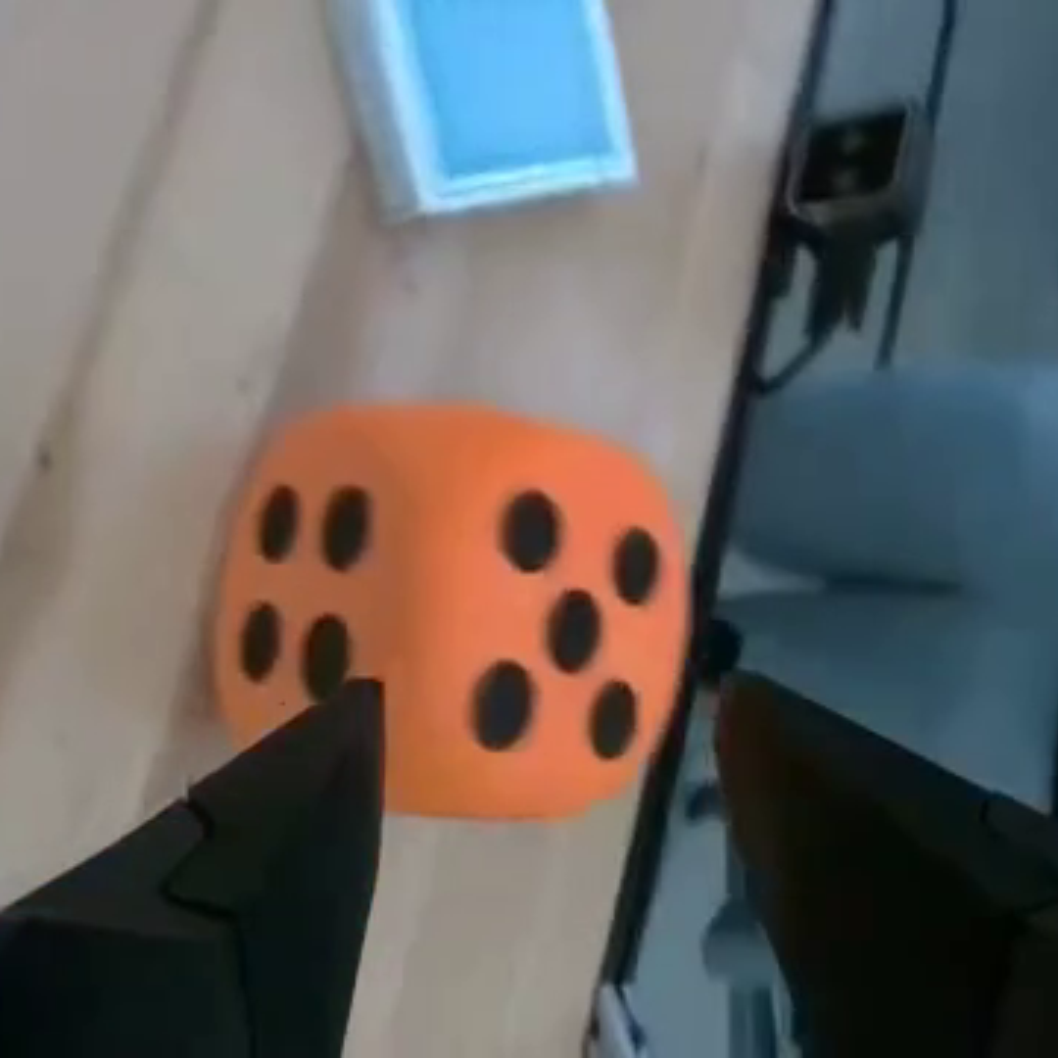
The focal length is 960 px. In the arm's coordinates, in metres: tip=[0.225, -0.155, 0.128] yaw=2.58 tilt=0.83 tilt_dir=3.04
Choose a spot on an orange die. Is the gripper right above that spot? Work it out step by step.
Orange die: pixel (454, 568)
Where the gripper would land: (80, 623)
Offset right in the picture ≈ 0.033 m
Offset up in the picture ≈ 0.014 m
Picture right, in the arm's axes = (cos(yaw), sin(yaw)) = (cos(2.58), sin(2.58)) = (-0.846, 0.533)
Picture up, in the arm's axes = (-sin(yaw), cos(yaw)) = (-0.533, -0.846)
Move = offset right × picture right + offset up × picture up = 0.033 × (-0.846, 0.533) + 0.014 × (-0.533, -0.846) = (-0.035, 0.006) m
Target = tip + move = (0.225, -0.155) + (-0.035, 0.006) = (0.190, -0.149) m
Length of the move = √((-0.035)² + 0.006²) = 0.036 m
Lined up (within 0.02 m)? 0.036 ≥ 0.02, so no
